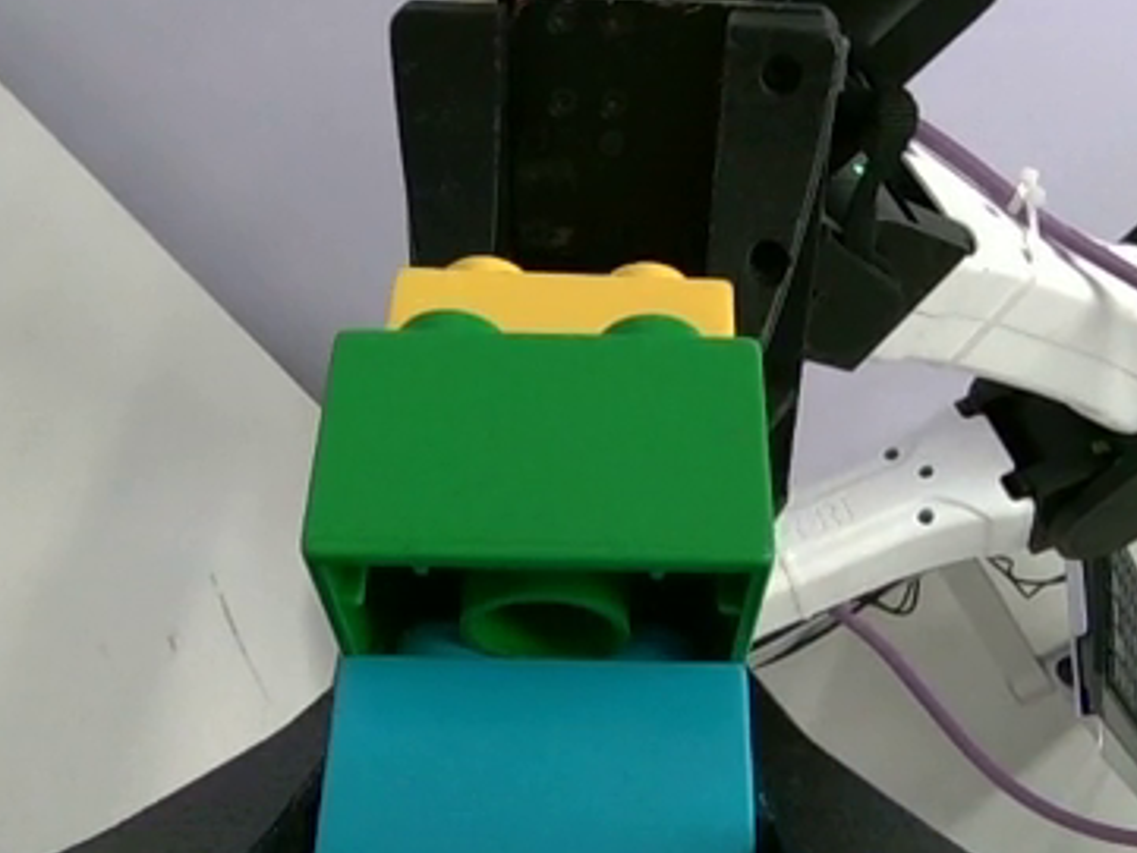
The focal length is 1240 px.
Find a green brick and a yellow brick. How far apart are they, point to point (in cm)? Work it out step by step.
Green brick: at (571, 486), depth ≈ 9.0 cm
Yellow brick: at (480, 284), depth ≈ 11.1 cm
Difference across the image ≈ 2.1 cm
Depth difference = 11.1 - 9.0 = 2.1 cm
Straight-line distance = sqrt(difference across the image^2 + depth difference^2) = sqrt(2.1^2 + 2.1^2) = 3.0 cm
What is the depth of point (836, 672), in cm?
111.2
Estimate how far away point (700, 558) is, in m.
0.088
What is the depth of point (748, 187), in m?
0.216
